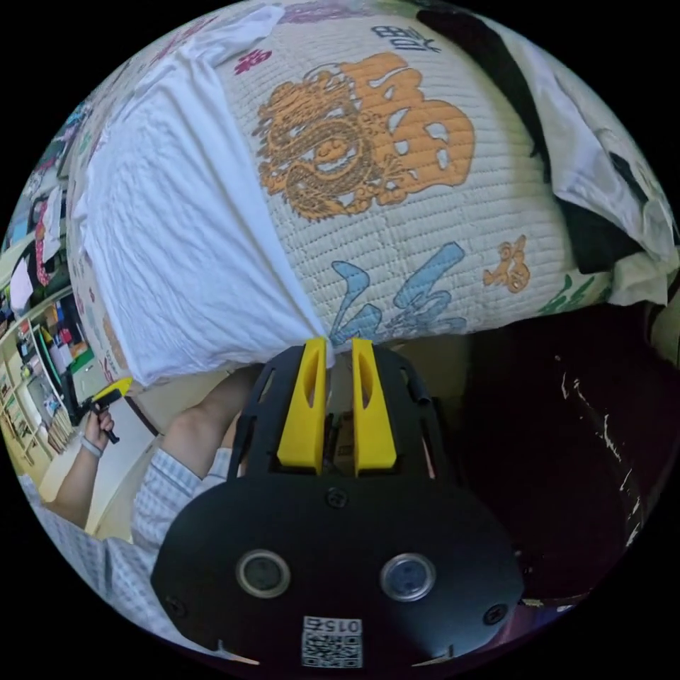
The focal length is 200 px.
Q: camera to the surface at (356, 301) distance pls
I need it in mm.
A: 147 millimetres
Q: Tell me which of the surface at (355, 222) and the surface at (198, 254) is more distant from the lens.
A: the surface at (198, 254)
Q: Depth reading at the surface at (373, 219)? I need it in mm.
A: 119 millimetres
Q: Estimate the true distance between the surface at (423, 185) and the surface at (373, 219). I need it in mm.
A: 43 millimetres
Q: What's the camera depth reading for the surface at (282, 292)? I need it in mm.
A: 154 millimetres
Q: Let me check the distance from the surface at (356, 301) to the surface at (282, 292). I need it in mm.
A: 60 millimetres
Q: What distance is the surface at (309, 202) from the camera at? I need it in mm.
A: 119 millimetres
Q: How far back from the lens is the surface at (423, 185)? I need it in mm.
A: 102 millimetres
